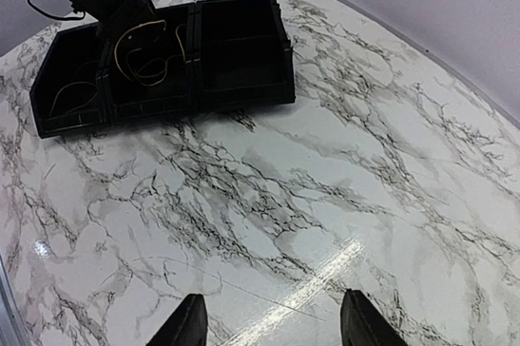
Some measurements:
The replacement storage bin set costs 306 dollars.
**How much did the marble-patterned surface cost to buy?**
The photo can't tell me that.

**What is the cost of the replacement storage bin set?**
306 dollars

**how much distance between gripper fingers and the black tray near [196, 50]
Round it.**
35 cm

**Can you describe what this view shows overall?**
A white surface with dark grey marble-like veins fills most of the view. Near the top left are black open compartments in a row, with a thin yellowish cord or band and some dark items in them. Two dark gripper fingers poke in at the bottom edge, and a bright streak of light reflects off the surface.

